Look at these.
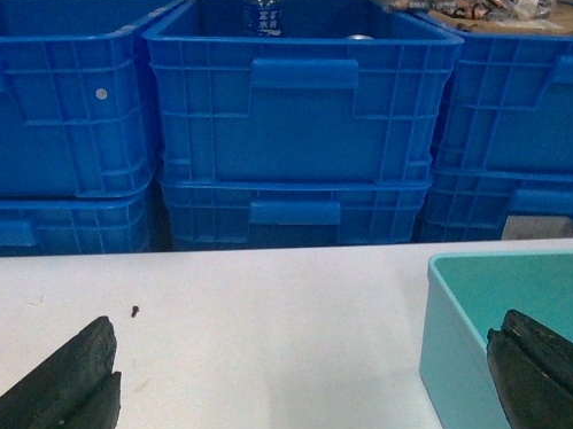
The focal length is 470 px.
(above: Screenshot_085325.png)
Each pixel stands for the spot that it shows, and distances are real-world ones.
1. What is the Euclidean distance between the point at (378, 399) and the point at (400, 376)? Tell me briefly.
Close to 3.0 centimeters.
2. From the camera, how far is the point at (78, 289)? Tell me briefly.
44.5 centimeters from the camera.
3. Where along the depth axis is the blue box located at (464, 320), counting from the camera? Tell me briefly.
Maybe 26.5 centimeters.
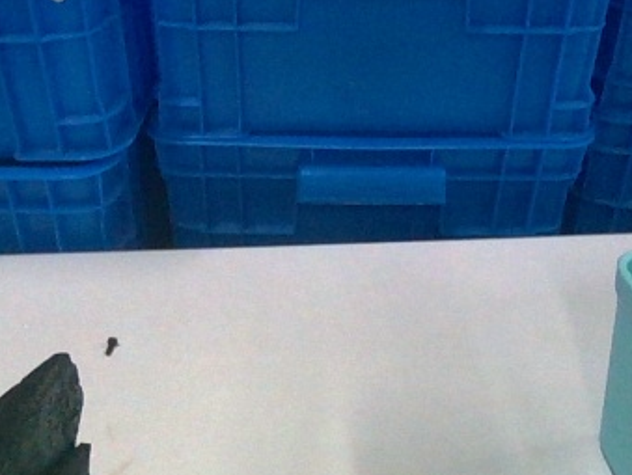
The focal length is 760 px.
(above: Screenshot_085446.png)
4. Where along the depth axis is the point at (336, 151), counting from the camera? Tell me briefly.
Roughly 52.7 centimeters from the viewpoint.
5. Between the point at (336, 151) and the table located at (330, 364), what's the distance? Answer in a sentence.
I get 16.5 centimeters.
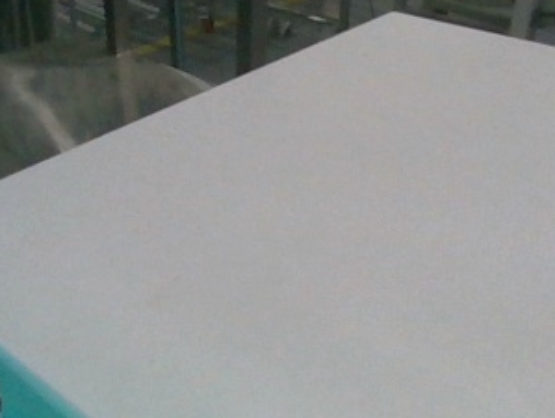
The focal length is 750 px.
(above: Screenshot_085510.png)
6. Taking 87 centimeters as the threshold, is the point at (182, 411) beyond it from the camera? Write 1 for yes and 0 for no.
0
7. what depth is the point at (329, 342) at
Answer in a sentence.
It's roughly 45.6 centimeters from the lens.
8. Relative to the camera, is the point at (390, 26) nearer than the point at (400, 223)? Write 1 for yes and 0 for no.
0
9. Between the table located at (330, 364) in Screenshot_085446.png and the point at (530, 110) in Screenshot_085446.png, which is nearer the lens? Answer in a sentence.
The closer one is the table located at (330, 364) in Screenshot_085446.png.
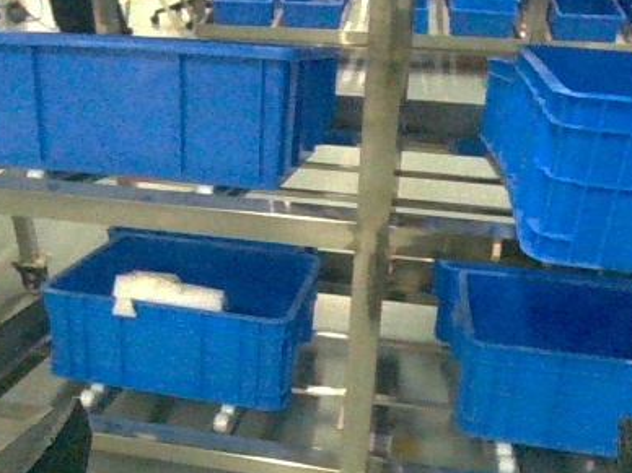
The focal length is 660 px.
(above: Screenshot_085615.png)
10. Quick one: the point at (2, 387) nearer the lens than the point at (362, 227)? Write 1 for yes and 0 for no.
0
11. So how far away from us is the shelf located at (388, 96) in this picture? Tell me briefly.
68.3 centimeters.
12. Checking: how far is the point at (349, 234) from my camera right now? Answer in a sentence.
It's about 76.5 centimeters away.
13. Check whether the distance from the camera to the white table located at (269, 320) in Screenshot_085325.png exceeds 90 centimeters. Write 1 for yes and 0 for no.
0
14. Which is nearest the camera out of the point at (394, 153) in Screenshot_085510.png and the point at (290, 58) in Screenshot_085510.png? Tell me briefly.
the point at (394, 153) in Screenshot_085510.png
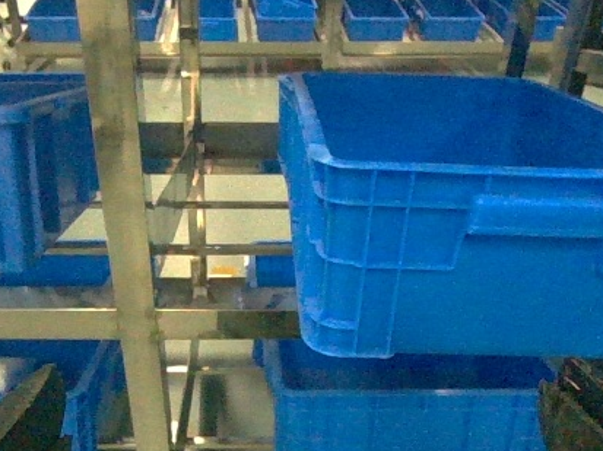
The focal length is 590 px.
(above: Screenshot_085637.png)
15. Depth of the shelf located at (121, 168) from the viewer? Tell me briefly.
48.6 centimeters from the camera.
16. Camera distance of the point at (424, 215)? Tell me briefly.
About 41.7 centimeters from the camera.
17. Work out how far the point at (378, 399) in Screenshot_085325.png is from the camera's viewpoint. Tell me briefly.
34.9 centimeters or so.
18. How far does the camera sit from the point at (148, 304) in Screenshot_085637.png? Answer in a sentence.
The depth is 55.4 centimeters.
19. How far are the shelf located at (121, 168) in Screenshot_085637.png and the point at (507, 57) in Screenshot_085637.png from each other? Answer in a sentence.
I get 94.1 centimeters.
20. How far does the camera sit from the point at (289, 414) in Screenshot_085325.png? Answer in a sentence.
It's roughly 33.7 centimeters from the lens.
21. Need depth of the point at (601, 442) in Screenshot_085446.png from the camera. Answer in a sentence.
That's 36.8 centimeters.
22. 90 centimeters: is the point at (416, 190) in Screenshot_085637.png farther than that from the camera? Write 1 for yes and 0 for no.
0
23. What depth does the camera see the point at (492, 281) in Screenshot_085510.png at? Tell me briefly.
Around 50.8 centimeters.
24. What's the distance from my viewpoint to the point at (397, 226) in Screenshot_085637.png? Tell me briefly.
42.1 centimeters or so.
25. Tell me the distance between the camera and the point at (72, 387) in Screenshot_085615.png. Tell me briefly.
Roughly 138.1 centimeters from the viewpoint.
